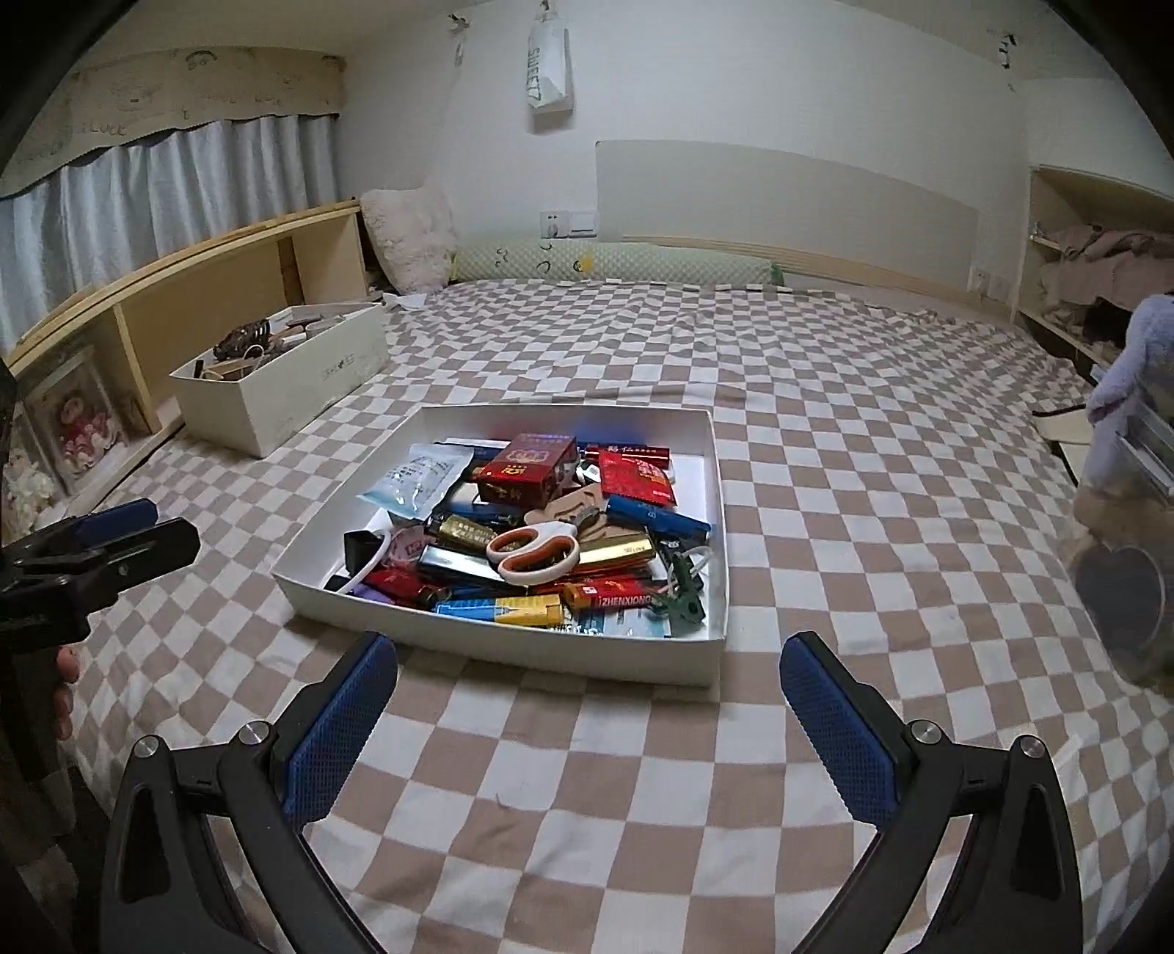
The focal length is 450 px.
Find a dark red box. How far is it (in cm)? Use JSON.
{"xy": [525, 464], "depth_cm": 35.2}
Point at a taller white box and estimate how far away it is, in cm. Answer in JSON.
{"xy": [287, 410], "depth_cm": 50.7}
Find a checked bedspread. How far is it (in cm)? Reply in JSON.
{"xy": [843, 514], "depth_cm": 35.9}
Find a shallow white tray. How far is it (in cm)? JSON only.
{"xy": [513, 649], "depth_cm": 24.5}
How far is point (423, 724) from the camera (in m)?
0.227
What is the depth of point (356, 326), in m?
0.594
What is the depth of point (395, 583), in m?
0.288
